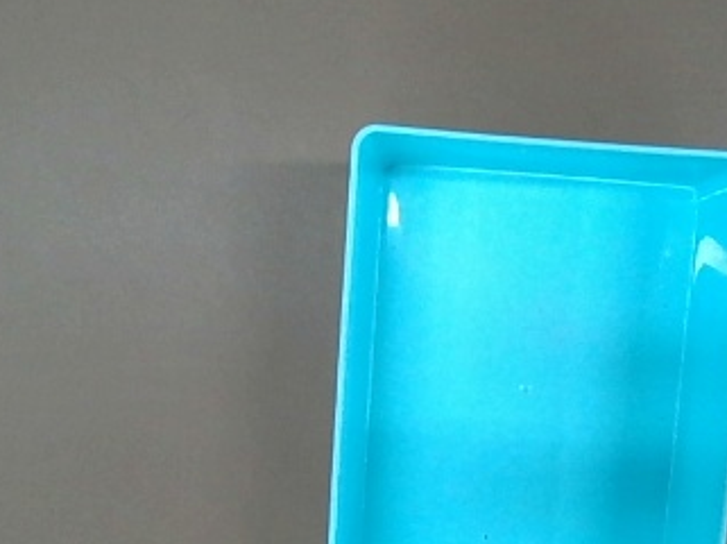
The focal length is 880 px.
(1) what is distance of point (180, 125) to the camera
Measure in inches.
Solution: Approx. 24.9 inches
(2) What's the depth to point (78, 171) (inches)?
Solution: Approx. 25.1 inches
(3) I'm wondering how far point (227, 128) is from point (180, 125). Measure in inches.
Solution: Approx. 1.3 inches
(4) Need depth of point (381, 264) from the camera. Measure in inches.
Solution: Approx. 24.4 inches
(5) Is the gap between the camera and point (227, 128) smaller than 10 inches? (Y/N)
Solution: N
(6) What's the distance from my viewpoint to point (424, 370) (inches)?
Solution: Approx. 24.3 inches
(7) Checking: how far is point (209, 166) from my camera right now (inches)?
Solution: Approx. 24.8 inches
(8) For this image, determine the depth of point (603, 200). Measure in inches.
Solution: Approx. 23.8 inches
